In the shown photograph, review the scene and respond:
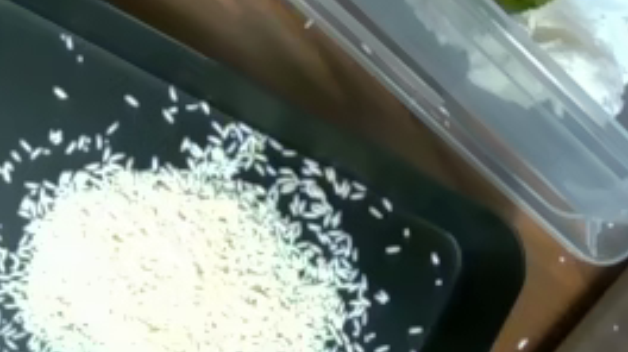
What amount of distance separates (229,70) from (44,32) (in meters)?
0.084

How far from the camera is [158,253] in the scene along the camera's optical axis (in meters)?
0.336

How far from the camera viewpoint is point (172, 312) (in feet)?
1.100

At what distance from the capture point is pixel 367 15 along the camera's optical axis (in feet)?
1.176

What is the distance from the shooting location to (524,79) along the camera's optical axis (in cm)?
28.3

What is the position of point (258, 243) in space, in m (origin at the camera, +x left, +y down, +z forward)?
(0.026, 0.031, 0.346)

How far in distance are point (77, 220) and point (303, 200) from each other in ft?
0.331

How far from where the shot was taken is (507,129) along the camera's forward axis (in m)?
0.367

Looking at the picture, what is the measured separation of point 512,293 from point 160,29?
0.617ft

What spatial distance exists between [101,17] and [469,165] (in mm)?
177

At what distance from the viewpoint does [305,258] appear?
351 millimetres

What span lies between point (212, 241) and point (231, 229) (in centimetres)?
1.0

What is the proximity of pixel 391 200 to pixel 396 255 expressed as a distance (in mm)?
25

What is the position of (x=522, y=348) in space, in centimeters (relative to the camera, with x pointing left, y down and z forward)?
(-9.6, 8.1, 37.3)

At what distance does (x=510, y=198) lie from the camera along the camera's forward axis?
37.4 centimetres

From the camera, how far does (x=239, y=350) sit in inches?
13.43

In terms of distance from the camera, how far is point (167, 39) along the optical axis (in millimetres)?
312

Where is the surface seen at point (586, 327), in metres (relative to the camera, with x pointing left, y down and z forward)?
(-0.125, 0.072, 0.377)
